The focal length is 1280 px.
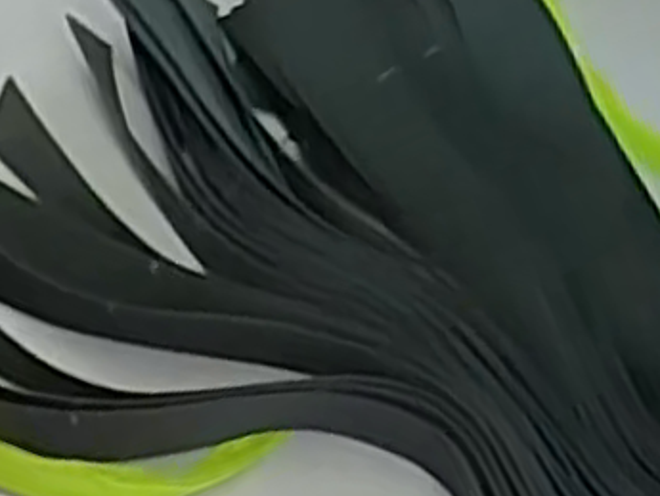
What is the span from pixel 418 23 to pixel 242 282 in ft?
0.447

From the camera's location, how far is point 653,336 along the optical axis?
1.702ft

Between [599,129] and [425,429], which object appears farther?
[599,129]

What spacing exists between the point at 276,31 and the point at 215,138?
0.071m

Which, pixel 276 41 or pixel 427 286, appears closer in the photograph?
pixel 427 286

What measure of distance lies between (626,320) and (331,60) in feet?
0.556

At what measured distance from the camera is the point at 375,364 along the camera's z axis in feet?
1.704

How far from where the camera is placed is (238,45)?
626 mm

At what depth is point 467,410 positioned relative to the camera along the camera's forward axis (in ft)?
1.669

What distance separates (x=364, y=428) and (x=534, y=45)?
0.181 m

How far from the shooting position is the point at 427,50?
56.6 cm

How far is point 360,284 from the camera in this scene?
533 millimetres

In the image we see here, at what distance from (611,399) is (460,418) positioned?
5.9 cm

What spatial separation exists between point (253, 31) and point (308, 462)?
0.216 metres

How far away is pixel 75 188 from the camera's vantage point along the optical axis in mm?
557

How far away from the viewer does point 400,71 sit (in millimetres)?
557

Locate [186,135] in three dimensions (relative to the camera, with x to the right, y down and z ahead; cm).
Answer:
(-6.3, -4.9, 56.7)

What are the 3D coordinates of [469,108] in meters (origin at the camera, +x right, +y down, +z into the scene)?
(0.057, -0.057, 0.555)

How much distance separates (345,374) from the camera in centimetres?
52.0

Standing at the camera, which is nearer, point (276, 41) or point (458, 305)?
point (458, 305)

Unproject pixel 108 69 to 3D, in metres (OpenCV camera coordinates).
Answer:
(-0.107, -0.085, 0.618)
